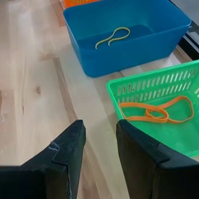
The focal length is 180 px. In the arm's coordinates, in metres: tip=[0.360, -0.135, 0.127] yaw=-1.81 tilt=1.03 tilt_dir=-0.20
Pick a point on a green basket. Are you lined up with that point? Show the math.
Green basket: at (187, 105)
Going straight down, the gripper lands at: (101, 182)
Offset right in the image: about 0.131 m
Offset up in the image: about 0.101 m
Image right, in the arm's axes = (cos(yaw), sin(yaw)) = (cos(-1.81), sin(-1.81)) = (-0.237, -0.972)
Image up, in the arm's axes = (-sin(yaw), cos(yaw)) = (0.972, -0.237)
Move = offset right * image right + offset up * image up = 0.131 * (-0.237, -0.972) + 0.101 * (0.972, -0.237) = (0.067, -0.151) m
New position = tip + move = (0.360, -0.135) + (0.067, -0.151) = (0.427, -0.286) m
Length of the move = sqrt(0.067^2 + (-0.151)^2) = 0.165 m
Lined up (within 0.02 m)? 0.165 >= 0.02, so no
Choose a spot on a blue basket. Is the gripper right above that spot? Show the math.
Blue basket: at (131, 33)
Going straight down, the gripper lands at: (101, 182)
Offset right in the image: about 0.077 m
Offset up in the image: about 0.281 m
Image right, in the arm's axes = (cos(yaw), sin(yaw)) = (cos(-1.81), sin(-1.81)) = (-0.237, -0.972)
Image up, in the arm's axes = (-sin(yaw), cos(yaw)) = (0.972, -0.237)
Move = offset right * image right + offset up * image up = 0.077 * (-0.237, -0.972) + 0.281 * (0.972, -0.237) = (0.255, -0.141) m
New position = tip + move = (0.360, -0.135) + (0.255, -0.141) = (0.615, -0.276) m
Length of the move = sqrt(0.255^2 + (-0.141)^2) = 0.291 m
Lined up (within 0.02 m)? 0.291 >= 0.02, so no
